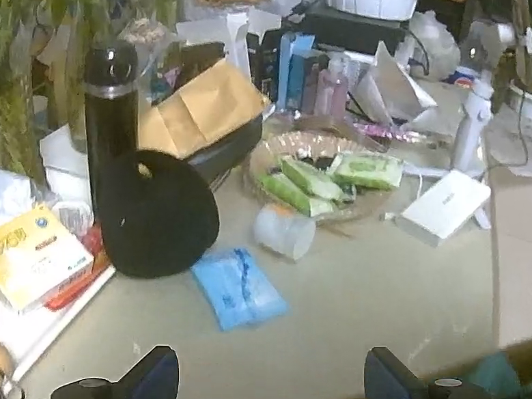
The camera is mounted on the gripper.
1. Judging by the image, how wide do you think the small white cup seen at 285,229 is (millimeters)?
77 millimeters
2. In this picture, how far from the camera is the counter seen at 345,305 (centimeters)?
57.7 centimeters
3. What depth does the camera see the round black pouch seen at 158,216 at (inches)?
20.6 inches
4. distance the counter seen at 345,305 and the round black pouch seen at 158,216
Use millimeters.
233 millimeters
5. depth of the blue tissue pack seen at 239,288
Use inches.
22.0 inches
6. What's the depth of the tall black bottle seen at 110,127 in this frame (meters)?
0.549 meters
